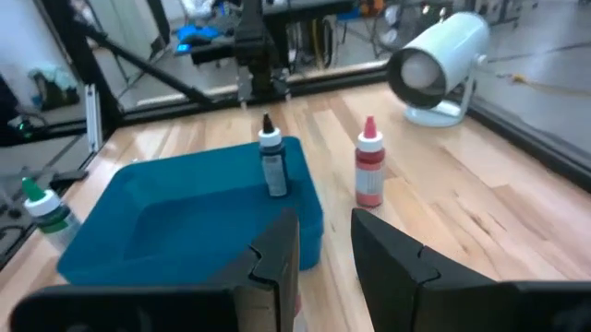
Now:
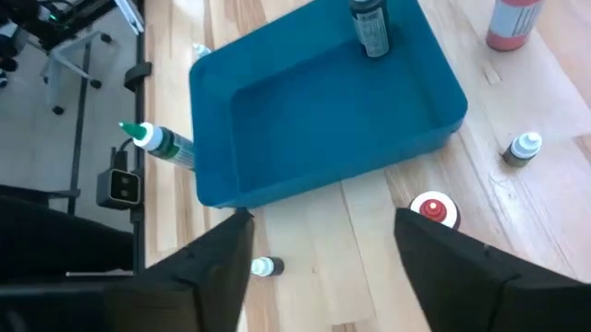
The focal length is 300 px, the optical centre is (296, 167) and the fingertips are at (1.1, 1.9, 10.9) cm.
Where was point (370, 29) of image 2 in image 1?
[272, 169]
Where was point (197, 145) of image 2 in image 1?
[84, 226]
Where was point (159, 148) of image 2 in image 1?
[46, 216]
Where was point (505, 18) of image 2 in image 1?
[362, 179]
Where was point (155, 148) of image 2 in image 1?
[42, 215]
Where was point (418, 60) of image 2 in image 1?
[305, 202]
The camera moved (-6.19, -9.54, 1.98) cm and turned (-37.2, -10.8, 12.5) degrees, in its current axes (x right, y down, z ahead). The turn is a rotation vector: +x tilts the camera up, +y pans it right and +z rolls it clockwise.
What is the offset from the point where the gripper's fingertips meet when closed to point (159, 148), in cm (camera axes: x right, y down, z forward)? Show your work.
Same point in image 1: (46, 216)
Lens distortion: small
Without the rotation = (46, 216) rotated by (37.2, 10.8, -12.5) degrees = (114, 64)
Parallax in y = 64 − 148 = -84 px
Pixels from centre = 64 − 167 = -103 px
Depth = (focal length × move down − pixels from centre × move ahead) / parallax = (300 × (-9.54) − (-103) × 1.98) / (-84) = (-2862 − (-203.94)) / (-84) = -2658.06 / (-84) = 31.6 cm
Right of the camera ≈ -14.6 cm
Down from the camera ≈ -2.1 cm
From the fingertips = (right, down, depth) − fingertips = (-14.6, -2.1, 31.6) − (1.1, 1.9, 10.9) = (-15.7, -4.0, 20.7) cm
Between the fingers? no
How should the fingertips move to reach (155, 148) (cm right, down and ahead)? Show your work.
Same point in image 1: (42, 215)
Lens distortion: small
Without the rotation = (42, 215) rotated by (37.2, 10.8, -12.5) degrees = (110, 63)
Parallax in y = 63 − 148 = -85 px
Pixels from centre = 63 − 167 = -104 px
Depth = (focal length × move down − pixels from centre × move ahead) / parallax = (300 × (-9.54) − (-104) × 1.98) / (-85) = (-2862 − (-205.92)) / (-85) = -2656.08 / (-85) = 31.2 cm
Right of the camera = (x − centre x) × depth / focal length = (155 − 296) × 31.2 / 300 = -14.7 cm
Down from the camera = (y − centre y) × depth / focal length = (148 − 167) × 31.2 / 300 = -2.0 cm
From the fingertips = (right, down, depth) − fingertips = (-14.7, -2.0, 31.2) − (1.1, 1.9, 10.9) = (-15.8, -3.9, 20.3) cm
Between the fingers? no
